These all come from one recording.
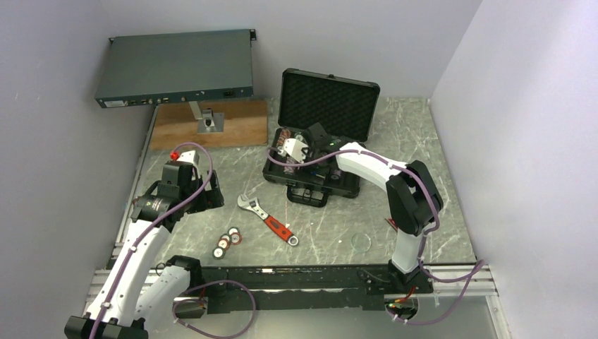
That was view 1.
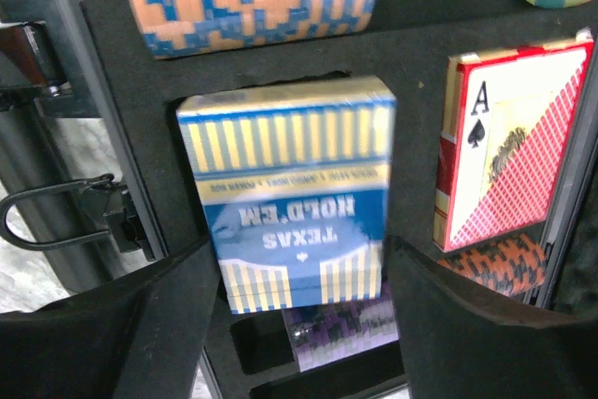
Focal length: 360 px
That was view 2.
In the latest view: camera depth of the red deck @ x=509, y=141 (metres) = 0.158
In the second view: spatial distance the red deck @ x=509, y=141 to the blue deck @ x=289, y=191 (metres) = 0.104
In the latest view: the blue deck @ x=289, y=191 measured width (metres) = 0.063
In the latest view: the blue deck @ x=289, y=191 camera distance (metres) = 0.120
